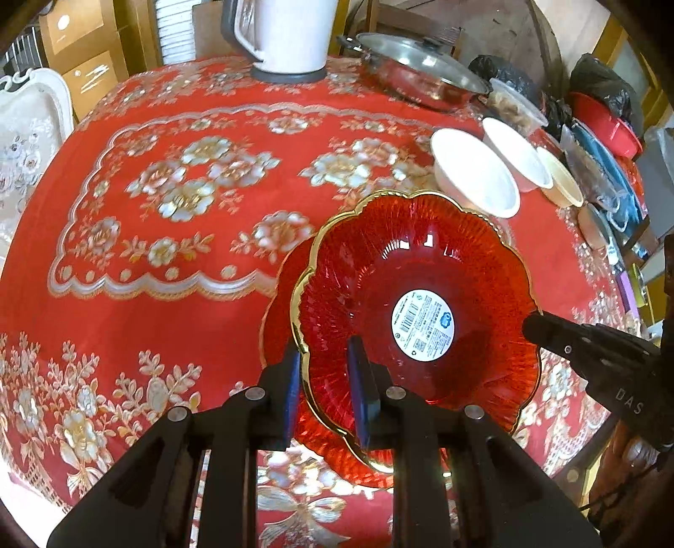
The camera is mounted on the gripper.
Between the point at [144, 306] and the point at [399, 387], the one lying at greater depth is the point at [144, 306].
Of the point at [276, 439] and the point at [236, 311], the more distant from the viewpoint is the point at [236, 311].
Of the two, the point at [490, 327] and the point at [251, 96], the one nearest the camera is the point at [490, 327].
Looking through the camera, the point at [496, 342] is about 136 mm away.
